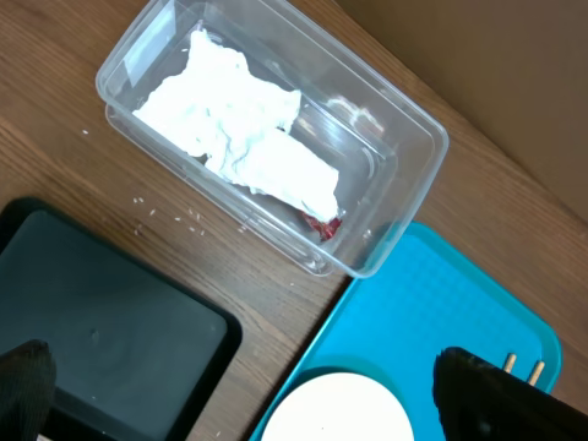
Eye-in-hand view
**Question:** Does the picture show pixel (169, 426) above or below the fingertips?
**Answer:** Pixel (169, 426) appears below the fingertips in the picture.

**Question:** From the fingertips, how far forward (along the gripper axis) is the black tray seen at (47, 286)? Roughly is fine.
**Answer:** About 0.27 metres, forward only.

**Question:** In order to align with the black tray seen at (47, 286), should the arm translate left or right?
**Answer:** Left.

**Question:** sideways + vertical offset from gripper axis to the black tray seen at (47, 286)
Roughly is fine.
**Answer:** Move 0.21 metres left and 0.17 metres down.

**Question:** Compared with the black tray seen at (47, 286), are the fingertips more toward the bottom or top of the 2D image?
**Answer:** The fingertips are nearer the bottom of the 2D image than the black tray seen at (47, 286).

